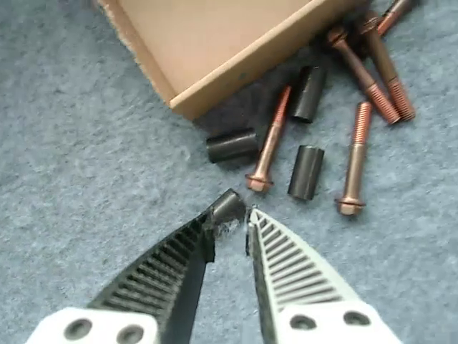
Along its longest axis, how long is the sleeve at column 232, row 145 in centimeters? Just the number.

3.4

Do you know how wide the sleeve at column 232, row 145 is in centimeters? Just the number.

1.8

